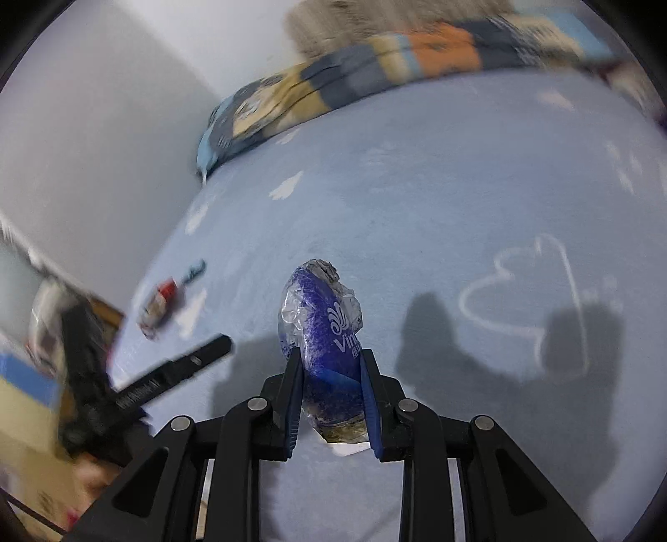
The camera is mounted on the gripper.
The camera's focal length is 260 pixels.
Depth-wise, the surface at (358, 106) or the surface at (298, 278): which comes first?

the surface at (298, 278)

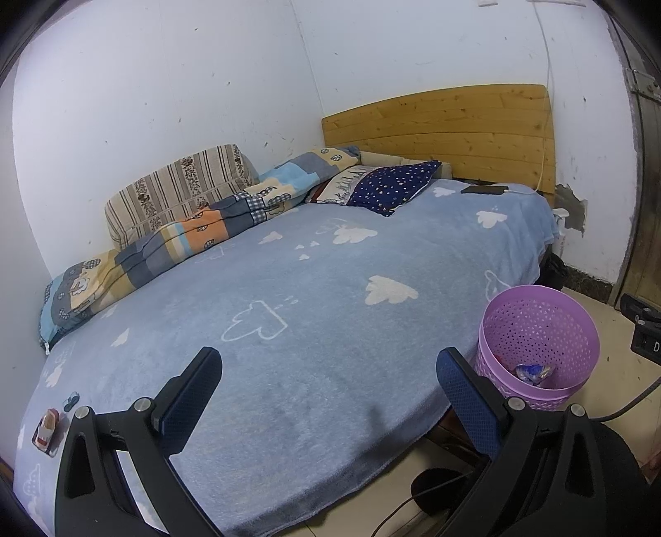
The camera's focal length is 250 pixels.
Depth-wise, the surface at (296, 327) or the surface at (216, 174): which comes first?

the surface at (296, 327)

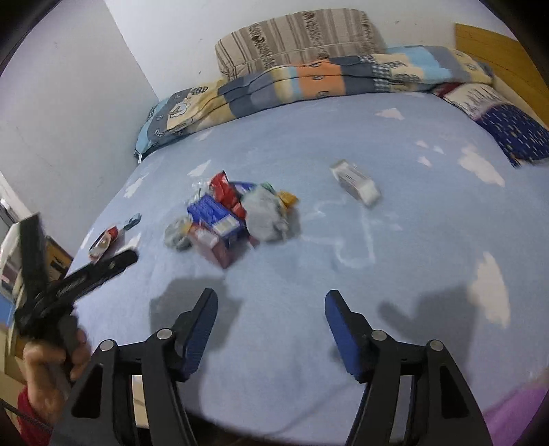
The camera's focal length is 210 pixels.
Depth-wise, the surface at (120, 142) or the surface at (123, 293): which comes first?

the surface at (123, 293)

